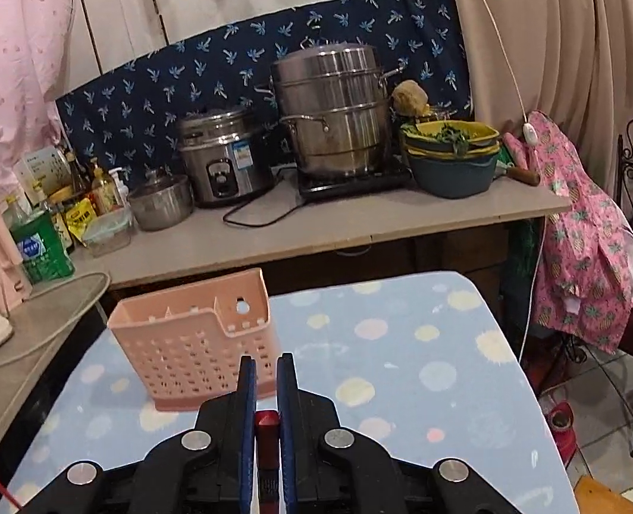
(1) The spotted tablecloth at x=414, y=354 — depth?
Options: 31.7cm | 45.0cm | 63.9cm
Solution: 45.0cm
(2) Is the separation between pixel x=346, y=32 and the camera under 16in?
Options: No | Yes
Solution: No
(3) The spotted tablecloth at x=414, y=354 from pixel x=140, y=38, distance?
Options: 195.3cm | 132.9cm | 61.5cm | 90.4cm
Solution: 132.9cm
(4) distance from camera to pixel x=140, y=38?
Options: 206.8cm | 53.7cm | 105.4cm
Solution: 105.4cm
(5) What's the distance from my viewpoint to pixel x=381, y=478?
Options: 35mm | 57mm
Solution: 57mm
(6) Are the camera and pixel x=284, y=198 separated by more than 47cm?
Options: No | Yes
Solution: Yes
